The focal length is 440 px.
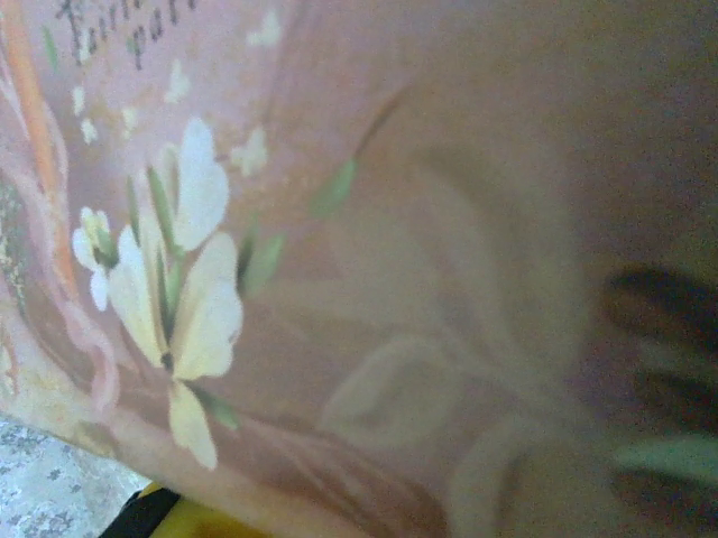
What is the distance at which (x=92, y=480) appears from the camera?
18.51 inches

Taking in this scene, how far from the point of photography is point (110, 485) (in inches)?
16.68

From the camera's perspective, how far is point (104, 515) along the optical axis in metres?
0.460

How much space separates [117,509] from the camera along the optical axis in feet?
1.387

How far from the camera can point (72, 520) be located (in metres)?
0.555

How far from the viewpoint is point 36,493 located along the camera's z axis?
538 millimetres
